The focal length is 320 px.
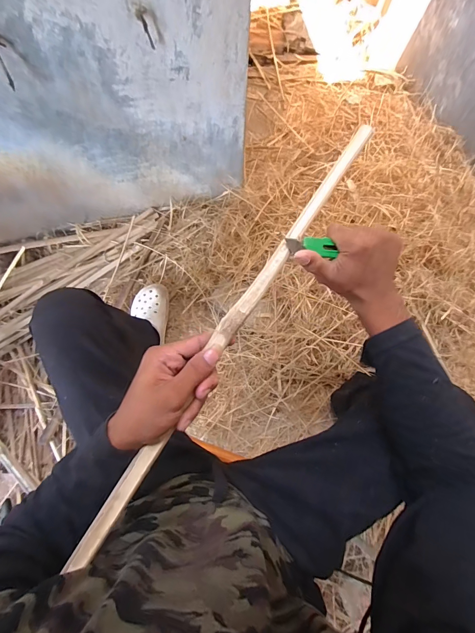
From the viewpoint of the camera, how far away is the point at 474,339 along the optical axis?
0.745 m

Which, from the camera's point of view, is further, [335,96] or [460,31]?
[335,96]

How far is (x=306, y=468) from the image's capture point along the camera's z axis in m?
0.514

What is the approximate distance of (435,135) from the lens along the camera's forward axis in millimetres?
1008

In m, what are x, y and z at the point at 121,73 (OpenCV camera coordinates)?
(-0.221, -0.461, 0.614)

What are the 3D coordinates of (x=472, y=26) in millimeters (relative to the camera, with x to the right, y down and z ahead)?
(650, -802, 893)

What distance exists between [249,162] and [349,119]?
41.2cm

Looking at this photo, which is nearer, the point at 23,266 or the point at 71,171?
the point at 71,171

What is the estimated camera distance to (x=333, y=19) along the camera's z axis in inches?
50.58

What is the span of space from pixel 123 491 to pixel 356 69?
151.9 cm

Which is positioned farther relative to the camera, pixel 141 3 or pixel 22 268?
pixel 22 268

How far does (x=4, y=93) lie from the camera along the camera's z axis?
23.62 inches

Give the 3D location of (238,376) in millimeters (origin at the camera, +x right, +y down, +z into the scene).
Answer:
(3, 159, 859)

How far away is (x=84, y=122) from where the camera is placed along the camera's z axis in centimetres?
69.1

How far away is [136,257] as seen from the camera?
941mm

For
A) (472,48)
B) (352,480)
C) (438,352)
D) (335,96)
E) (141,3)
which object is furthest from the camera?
(335,96)

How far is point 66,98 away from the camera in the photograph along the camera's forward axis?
63.0cm

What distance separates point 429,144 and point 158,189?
0.833m

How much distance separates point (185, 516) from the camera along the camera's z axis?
0.440 meters

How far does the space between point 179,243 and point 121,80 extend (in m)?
0.410

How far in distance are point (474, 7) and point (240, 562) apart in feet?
4.520

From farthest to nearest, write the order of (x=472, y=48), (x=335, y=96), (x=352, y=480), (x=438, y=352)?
(x=335, y=96)
(x=472, y=48)
(x=438, y=352)
(x=352, y=480)

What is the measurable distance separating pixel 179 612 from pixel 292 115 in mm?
1349
